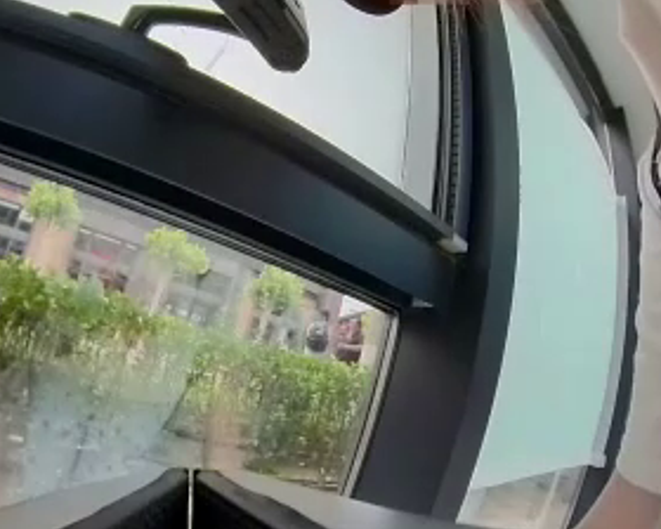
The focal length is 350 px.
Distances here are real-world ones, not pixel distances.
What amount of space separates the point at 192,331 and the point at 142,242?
4.47 inches

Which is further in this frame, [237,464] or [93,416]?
[237,464]

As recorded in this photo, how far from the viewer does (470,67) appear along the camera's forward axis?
1.895ft

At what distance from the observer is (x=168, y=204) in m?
0.304

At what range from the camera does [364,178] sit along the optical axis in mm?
378

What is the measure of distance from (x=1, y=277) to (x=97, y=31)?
247 mm

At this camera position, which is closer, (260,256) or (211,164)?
(211,164)

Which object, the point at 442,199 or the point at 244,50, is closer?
the point at 244,50

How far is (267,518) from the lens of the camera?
0.072 m

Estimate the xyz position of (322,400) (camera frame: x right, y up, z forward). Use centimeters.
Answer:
(-0.4, -18.3, 47.8)

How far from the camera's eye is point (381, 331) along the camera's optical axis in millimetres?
543

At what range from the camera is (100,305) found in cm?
30.0

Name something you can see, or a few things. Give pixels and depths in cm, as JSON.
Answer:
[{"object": "green hedge", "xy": [22, 319], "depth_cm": 25.3}]

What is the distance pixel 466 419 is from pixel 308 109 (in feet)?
1.353

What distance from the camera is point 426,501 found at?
0.404m

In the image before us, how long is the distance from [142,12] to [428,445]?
573mm

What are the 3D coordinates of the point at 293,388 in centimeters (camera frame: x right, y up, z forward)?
(-4.1, -15.9, 45.0)

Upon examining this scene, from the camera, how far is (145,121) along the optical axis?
246mm
